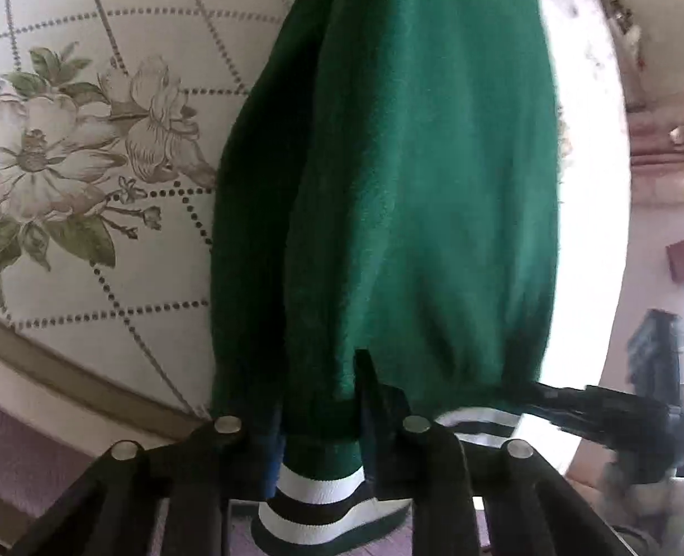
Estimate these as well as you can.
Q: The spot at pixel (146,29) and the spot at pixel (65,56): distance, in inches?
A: 2.2in
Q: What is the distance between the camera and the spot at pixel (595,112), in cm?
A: 43.4cm
